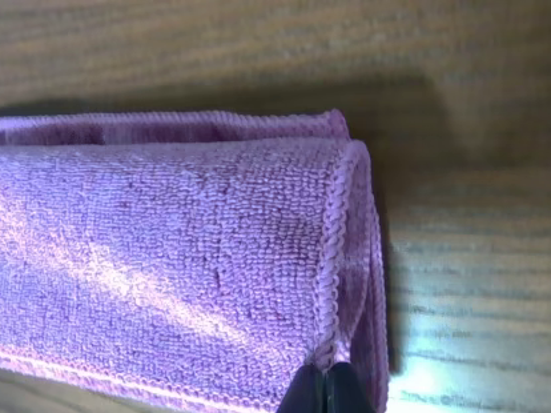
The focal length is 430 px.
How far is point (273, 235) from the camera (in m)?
0.107
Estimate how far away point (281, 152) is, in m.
0.117
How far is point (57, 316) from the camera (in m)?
0.144
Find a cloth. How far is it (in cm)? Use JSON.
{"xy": [141, 259], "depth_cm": 12.4}
